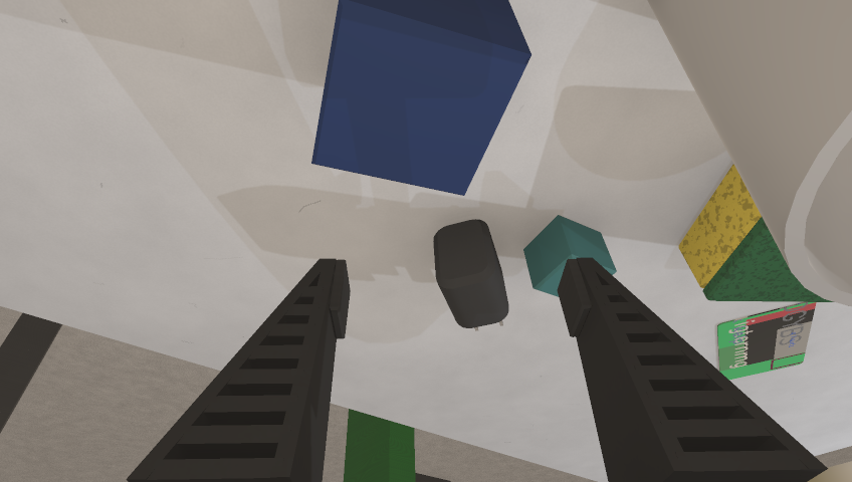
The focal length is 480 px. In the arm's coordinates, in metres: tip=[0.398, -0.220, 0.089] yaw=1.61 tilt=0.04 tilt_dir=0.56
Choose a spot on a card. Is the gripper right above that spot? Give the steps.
Card: at (765, 340)
Where the gripper would land: (444, 170)
Error right in the picture ≈ 0.221 m
Error up in the picture ≈ -0.181 m
Picture right, in the arm's axes = (cos(yaw), sin(yaw)) = (cos(1.61), sin(1.61)) = (-0.039, 0.999)
Picture up, in the arm's axes = (-sin(yaw), cos(yaw)) = (-0.999, -0.039)
Move = error right · picture right + error up · picture up = 0.221 · (-0.039, 0.999) + (-0.181) · (-0.999, -0.039) = (0.172, 0.228) m
Goal = tip + move = (0.398, -0.220) + (0.172, 0.228) = (0.570, 0.008) m
Distance to move = √(0.172² + 0.228²) = 0.286 m
Lined up (within 0.02 m)? 0.286 ≥ 0.02, so no
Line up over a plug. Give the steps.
Plug: at (470, 274)
Where the gripper would land: (444, 170)
Error right in the picture ≈ 0.014 m
Error up in the picture ≈ -0.065 m
Picture right, in the arm's axes = (cos(yaw), sin(yaw)) = (cos(1.61), sin(1.61)) = (-0.039, 0.999)
Picture up, in the arm's axes = (-sin(yaw), cos(yaw)) = (-0.999, -0.039)
Move = error right · picture right + error up · picture up = 0.014 · (-0.039, 0.999) + (-0.065) · (-0.999, -0.039) = (0.064, 0.017) m
Goal = tip + move = (0.398, -0.220) + (0.064, 0.017) = (0.462, -0.203) m
Distance to move = √(0.064² + 0.017²) = 0.066 m
Already lined up (within 0.02 m)? 0.066 ≥ 0.02, so no
